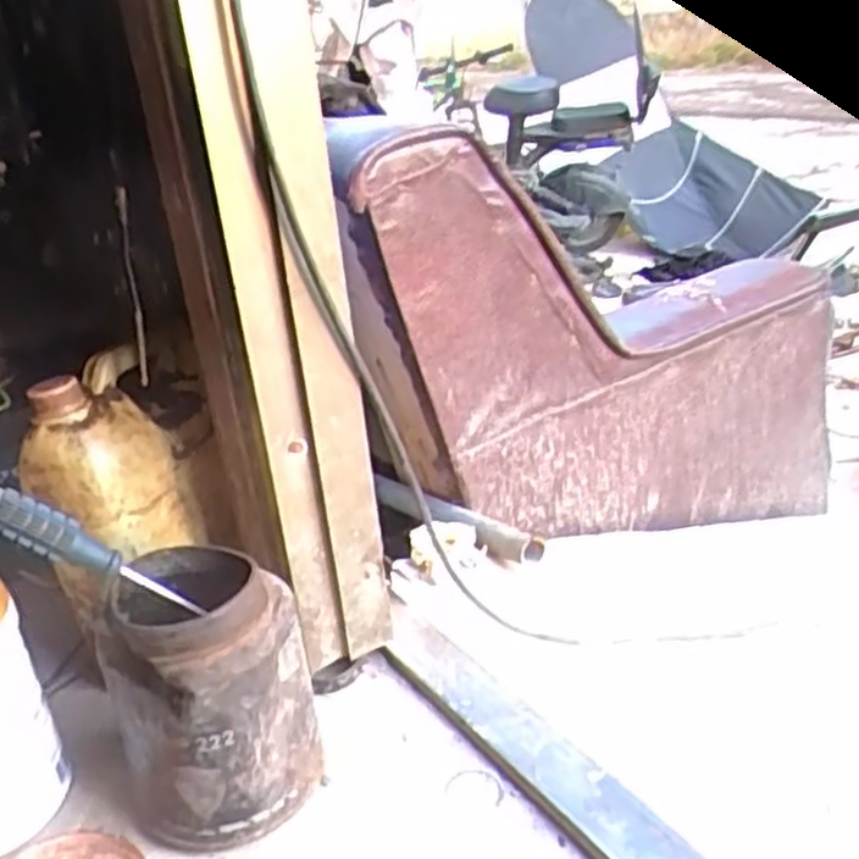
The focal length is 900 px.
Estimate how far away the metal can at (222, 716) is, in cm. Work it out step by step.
Endpoints: (171, 547), (241, 845)
Actual size: about 21.6 cm
Size in the image = sqrt((241 - 171)^2 + (845 - 547)^2) = 306 px
Depth = focal length * actual size / size in the image = 900 * 21.6 / 306 = 63.5 cm
